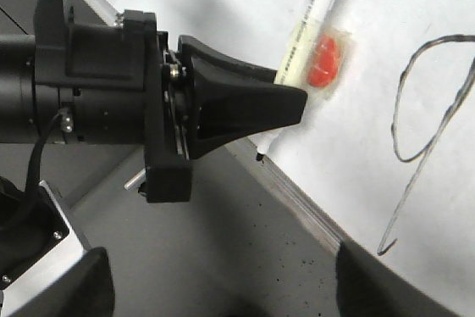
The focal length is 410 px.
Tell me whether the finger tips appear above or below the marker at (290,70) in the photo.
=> The finger tips appear below the marker at (290,70) in the photo.
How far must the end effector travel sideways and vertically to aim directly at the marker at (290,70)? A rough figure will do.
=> Slide 4 cm to the right and 4 cm up.
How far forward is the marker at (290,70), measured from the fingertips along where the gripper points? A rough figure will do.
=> 14 cm.
